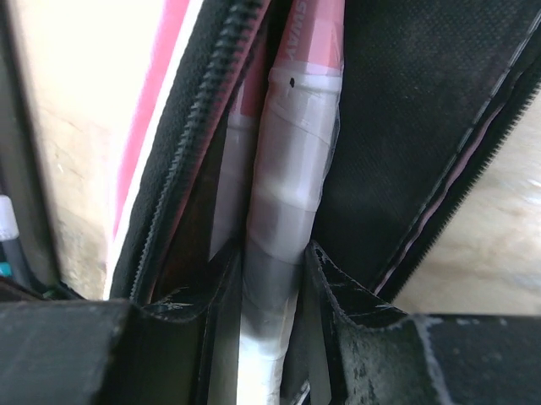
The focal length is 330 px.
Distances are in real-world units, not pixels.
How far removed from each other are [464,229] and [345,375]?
0.08m

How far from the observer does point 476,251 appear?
118 millimetres

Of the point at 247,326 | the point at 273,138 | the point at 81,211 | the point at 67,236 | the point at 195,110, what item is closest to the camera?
the point at 195,110

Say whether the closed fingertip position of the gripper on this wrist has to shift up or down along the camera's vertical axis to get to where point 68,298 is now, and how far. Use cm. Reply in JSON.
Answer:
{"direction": "down", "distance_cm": 8.5}

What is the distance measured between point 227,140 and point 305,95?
3.4 cm

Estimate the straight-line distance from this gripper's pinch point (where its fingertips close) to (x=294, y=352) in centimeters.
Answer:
5.3

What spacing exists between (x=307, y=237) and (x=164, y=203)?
55mm

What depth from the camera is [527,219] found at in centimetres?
10.7

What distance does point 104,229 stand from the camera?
0.29m

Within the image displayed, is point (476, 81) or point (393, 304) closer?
point (476, 81)

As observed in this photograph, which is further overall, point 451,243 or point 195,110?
point 451,243

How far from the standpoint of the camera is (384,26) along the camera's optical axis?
117 millimetres

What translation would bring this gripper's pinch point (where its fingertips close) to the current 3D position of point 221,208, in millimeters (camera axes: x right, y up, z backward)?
(-21, 17, 19)

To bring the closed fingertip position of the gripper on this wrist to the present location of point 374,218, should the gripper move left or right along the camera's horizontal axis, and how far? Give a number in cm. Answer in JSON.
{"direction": "right", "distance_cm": 4.0}

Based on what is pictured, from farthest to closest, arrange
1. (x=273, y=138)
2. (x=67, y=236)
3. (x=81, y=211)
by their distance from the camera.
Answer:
(x=67, y=236) → (x=81, y=211) → (x=273, y=138)

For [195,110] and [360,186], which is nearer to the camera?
[195,110]

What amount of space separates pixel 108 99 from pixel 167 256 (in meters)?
0.18

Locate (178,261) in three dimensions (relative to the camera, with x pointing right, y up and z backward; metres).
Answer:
(-0.035, -0.019, -0.117)

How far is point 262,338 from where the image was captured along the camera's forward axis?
0.14 meters

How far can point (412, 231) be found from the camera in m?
0.13

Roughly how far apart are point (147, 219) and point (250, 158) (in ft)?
0.15

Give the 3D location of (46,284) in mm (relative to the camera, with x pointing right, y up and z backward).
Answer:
(-260, -87, -371)

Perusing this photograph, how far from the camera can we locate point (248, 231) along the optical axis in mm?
133

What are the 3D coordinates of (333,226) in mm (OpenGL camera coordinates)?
(24, -8, -145)

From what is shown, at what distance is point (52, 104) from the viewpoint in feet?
0.96

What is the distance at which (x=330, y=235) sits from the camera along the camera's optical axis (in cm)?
14.7

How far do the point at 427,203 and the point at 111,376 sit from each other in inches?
4.54
